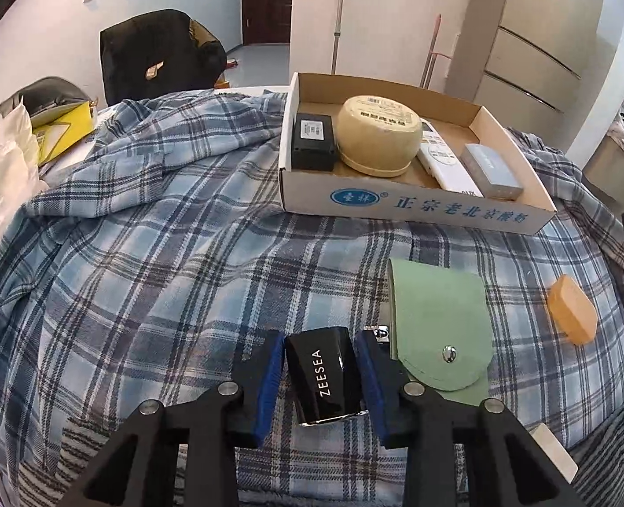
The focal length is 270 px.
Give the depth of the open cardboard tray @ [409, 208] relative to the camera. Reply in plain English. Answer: I'd estimate 173 mm.
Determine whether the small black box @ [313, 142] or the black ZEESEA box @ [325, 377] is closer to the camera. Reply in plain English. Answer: That's the black ZEESEA box.
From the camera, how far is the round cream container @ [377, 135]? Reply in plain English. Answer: Approximately 179 mm.
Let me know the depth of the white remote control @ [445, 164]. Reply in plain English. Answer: I'd say 209 mm.
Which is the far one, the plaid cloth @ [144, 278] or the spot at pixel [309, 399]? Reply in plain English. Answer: The plaid cloth @ [144, 278], by depth.
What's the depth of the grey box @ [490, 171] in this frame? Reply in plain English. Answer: It's about 209 mm away.
